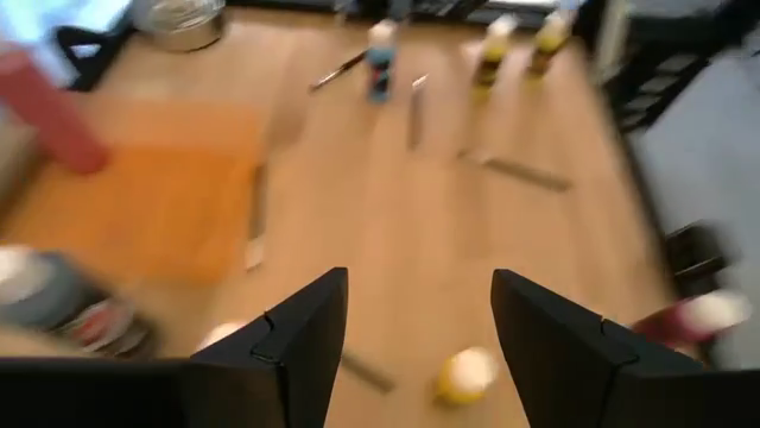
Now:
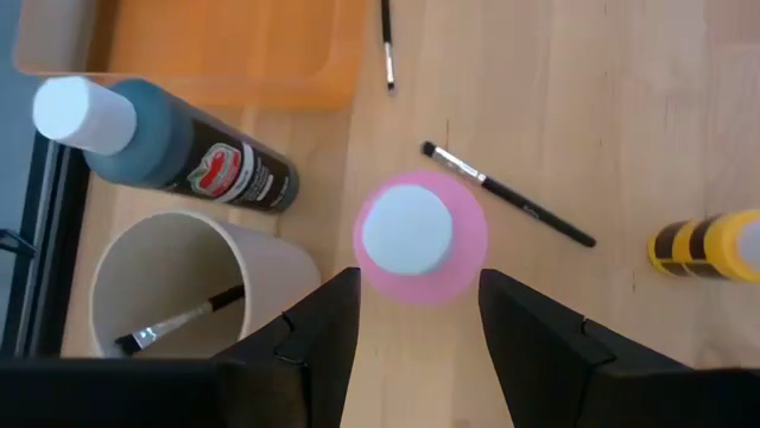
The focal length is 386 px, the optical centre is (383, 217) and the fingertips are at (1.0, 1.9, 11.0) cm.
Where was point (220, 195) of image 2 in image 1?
[87, 344]
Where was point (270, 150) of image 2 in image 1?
[144, 310]
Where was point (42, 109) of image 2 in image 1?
out of view
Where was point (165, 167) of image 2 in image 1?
[55, 314]
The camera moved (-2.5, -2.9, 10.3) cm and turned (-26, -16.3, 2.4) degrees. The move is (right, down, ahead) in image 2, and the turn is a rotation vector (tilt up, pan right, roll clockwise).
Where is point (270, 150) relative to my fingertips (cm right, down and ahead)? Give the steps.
Match in image 1: (144, 310)
Lens distortion: small, but the point shifts too little to triangulate reliably
Estimated depth ≈ 26.3 cm
Right of the camera = (x - centre x) * depth / focal length = (270 - 383) * 26.3 / 386 = -7.7 cm
Down from the camera = (y - centre y) * depth / focal length = (150 - 217) * 26.3 / 386 = -4.6 cm
Offset = (right, down, depth) - fingertips = (-7.7, -4.6, 26.3) - (1.0, 1.9, 11.0) = (-8.7, -6.5, 15.3) cm
Between the fingers? no
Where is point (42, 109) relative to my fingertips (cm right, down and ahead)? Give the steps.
Match in image 1: out of view, so can't triangulate
Estimated depth ≈ 14.9 cm
Right of the camera ≈ -13.4 cm
Down from the camera ≈ -4.2 cm
Offset = (right, down, depth) - fingertips = (-13.4, -4.2, 14.9) - (1.0, 1.9, 11.0) = (-14.4, -6.1, 3.9) cm
Between the fingers? no
